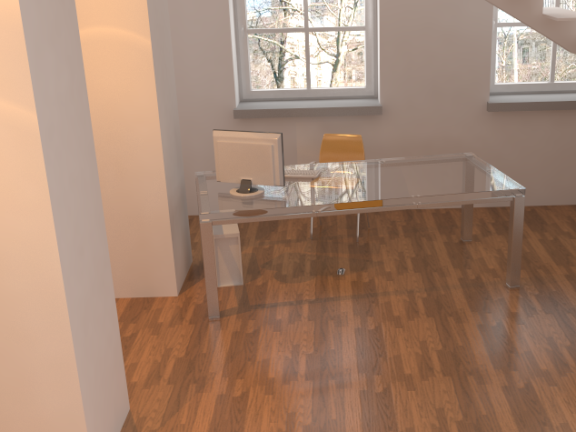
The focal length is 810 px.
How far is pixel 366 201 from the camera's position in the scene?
538 cm

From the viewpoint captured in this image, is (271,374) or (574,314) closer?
(271,374)

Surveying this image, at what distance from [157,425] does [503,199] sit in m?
2.81

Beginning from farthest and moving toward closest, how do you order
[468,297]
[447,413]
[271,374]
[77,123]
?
[468,297] → [271,374] → [447,413] → [77,123]

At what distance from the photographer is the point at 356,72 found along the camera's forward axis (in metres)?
9.32

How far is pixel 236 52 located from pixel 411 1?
5.48ft

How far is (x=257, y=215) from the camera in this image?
531 centimetres

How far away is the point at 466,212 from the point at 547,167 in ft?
4.33

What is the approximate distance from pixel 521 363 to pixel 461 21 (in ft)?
11.5

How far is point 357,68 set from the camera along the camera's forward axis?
931cm

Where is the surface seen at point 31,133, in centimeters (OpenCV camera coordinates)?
(-100, -32, 326)

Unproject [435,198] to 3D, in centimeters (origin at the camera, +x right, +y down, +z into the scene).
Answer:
(100, -12, 544)

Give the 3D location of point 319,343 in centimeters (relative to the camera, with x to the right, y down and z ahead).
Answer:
(20, 80, 506)

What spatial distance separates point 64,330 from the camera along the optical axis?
3521 millimetres

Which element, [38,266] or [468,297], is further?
[468,297]

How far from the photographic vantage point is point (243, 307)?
564 cm

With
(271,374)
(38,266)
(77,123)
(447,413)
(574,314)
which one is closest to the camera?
(38,266)

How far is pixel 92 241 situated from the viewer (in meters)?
3.88

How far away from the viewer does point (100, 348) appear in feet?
12.9

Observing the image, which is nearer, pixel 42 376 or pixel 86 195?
pixel 42 376

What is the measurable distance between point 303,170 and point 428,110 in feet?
5.86

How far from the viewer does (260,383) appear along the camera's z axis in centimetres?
462

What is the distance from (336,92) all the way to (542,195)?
85.7 inches
